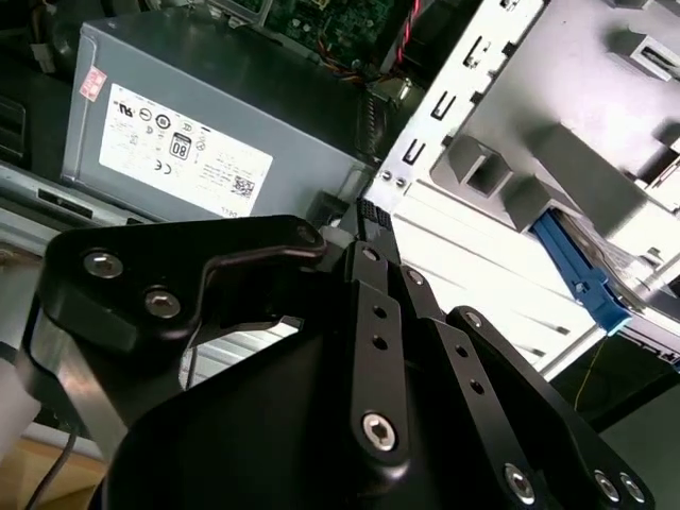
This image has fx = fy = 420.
3D distance between pixel (670, 402) and pixel (647, 445): 19.1 cm
depth to pixel (647, 445): 159.5 cm
pixel (393, 398) → pixel (453, 135) length: 31.3 cm
farther-by pixel (623, 278) vs pixel (393, 398): 19.7 cm
pixel (670, 402) z distance from camera: 156.9 cm
pixel (453, 135) z-depth: 34.6 cm
